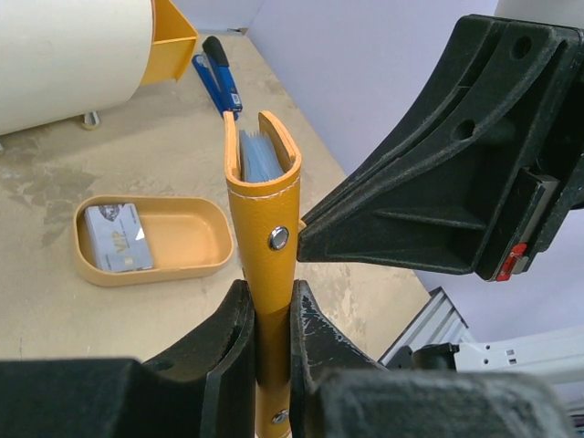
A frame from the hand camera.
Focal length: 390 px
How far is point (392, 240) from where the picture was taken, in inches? 6.7
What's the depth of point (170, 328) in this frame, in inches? 18.4
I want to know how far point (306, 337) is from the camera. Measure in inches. 3.5
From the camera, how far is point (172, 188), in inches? 22.5
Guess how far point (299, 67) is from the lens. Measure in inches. 34.1
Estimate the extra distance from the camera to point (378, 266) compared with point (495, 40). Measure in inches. 23.4
